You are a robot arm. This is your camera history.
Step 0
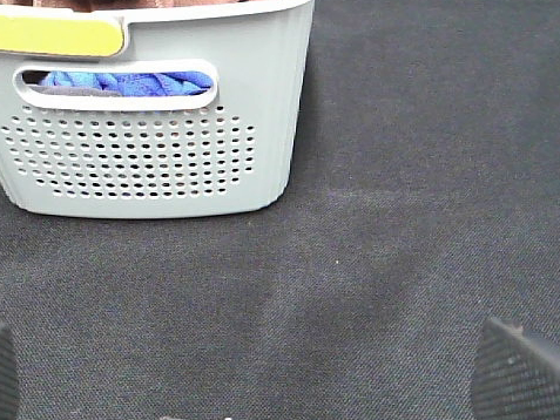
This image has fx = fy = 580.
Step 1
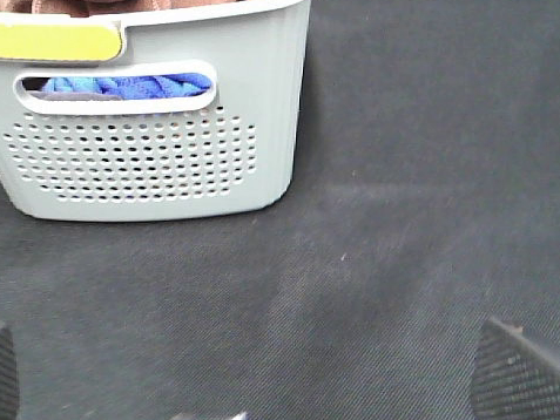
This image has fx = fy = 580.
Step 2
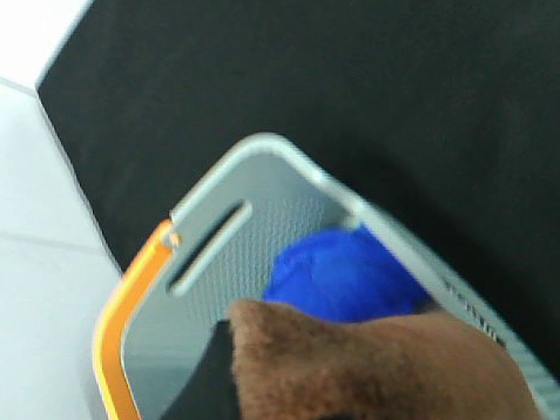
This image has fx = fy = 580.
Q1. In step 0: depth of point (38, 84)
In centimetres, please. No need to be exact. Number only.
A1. 38

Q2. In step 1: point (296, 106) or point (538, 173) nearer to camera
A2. point (296, 106)

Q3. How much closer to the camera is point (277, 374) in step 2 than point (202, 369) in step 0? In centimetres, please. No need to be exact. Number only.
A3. 28

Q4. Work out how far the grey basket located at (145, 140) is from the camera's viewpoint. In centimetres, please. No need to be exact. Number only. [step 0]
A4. 39

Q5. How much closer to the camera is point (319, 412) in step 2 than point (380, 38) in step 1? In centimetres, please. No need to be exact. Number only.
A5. 55

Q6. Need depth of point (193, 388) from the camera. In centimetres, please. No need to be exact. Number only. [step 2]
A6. 9

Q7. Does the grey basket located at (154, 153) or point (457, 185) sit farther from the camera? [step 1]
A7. point (457, 185)

